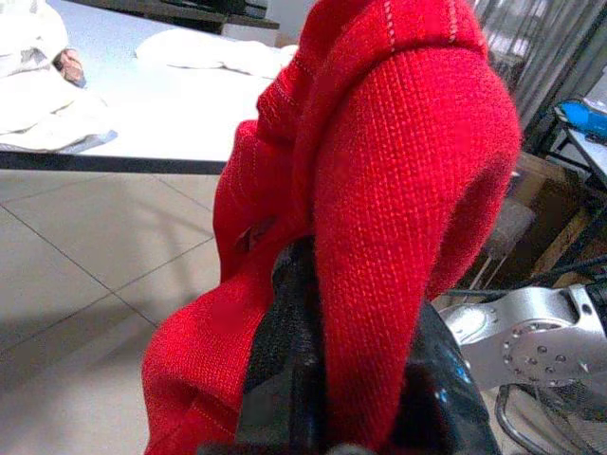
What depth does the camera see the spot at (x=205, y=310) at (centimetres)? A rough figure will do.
11

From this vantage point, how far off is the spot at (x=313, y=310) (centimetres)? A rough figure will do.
6

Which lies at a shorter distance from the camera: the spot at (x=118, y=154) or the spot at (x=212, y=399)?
spot at (x=212, y=399)

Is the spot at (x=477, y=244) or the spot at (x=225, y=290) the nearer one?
spot at (x=477, y=244)

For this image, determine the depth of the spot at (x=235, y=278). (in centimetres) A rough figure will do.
12

